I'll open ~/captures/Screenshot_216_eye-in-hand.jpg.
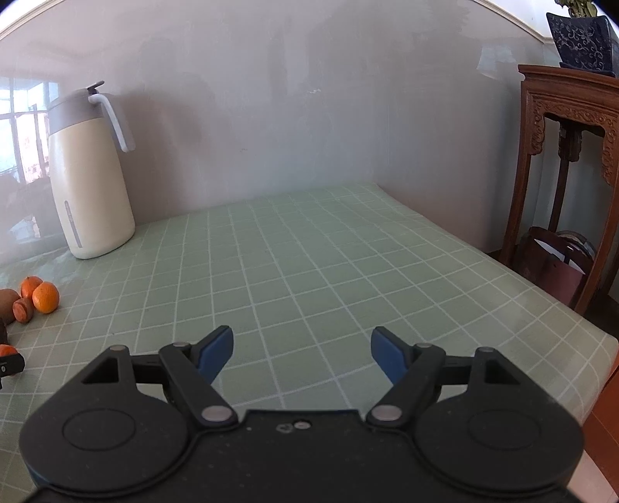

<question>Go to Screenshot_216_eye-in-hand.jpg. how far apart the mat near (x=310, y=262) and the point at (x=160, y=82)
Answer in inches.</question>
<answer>about 16.5 inches</answer>
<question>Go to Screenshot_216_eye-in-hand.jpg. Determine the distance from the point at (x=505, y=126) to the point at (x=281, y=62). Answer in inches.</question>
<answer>about 25.9 inches</answer>
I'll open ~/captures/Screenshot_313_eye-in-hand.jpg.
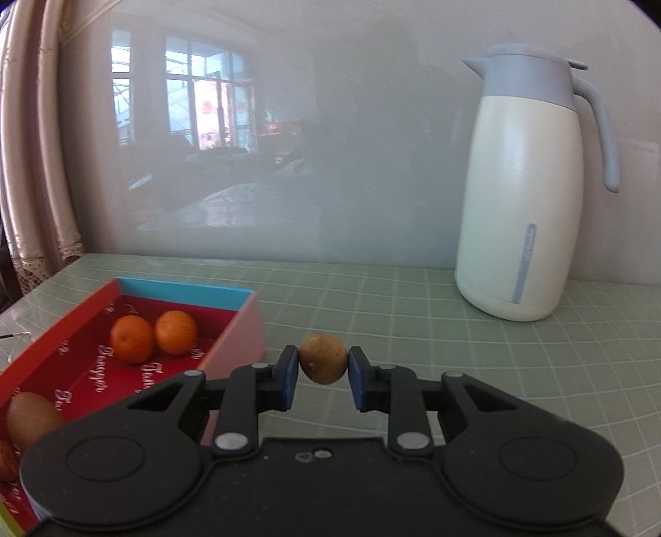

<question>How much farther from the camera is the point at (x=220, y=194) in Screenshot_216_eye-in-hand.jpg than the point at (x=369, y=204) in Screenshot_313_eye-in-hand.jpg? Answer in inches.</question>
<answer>5.0 inches</answer>
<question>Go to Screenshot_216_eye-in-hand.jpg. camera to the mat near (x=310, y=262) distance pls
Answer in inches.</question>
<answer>about 12.3 inches</answer>
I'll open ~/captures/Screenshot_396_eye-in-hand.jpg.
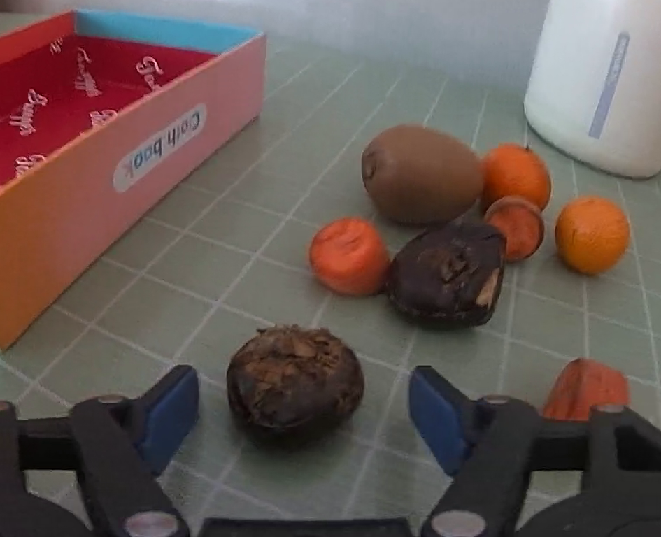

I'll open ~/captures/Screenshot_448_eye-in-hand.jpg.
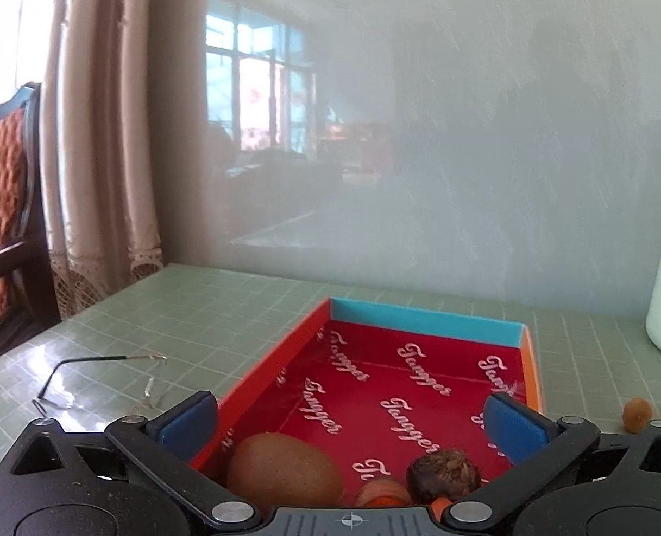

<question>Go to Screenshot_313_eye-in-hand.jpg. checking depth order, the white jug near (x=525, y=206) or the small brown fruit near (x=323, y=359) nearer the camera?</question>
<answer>the small brown fruit</answer>
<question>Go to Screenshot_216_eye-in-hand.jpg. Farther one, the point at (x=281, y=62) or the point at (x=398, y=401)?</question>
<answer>the point at (x=281, y=62)</answer>
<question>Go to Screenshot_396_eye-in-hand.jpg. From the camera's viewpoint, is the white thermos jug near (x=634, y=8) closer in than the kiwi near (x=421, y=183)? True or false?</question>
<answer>false</answer>
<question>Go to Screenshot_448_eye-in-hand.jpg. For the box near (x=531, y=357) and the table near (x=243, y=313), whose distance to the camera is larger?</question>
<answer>the table</answer>
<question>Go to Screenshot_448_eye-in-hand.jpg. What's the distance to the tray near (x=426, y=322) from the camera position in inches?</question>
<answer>about 12.7 inches</answer>
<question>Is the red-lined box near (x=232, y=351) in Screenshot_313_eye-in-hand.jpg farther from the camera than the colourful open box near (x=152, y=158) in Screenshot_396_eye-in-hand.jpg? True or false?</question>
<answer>false</answer>
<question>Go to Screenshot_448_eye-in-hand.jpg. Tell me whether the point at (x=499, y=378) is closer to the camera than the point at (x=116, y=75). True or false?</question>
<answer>true</answer>
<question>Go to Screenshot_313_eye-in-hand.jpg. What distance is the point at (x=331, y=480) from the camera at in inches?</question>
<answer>about 1.9 inches</answer>
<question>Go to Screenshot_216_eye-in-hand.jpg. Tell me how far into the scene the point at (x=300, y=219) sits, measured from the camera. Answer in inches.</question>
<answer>about 16.7 inches</answer>
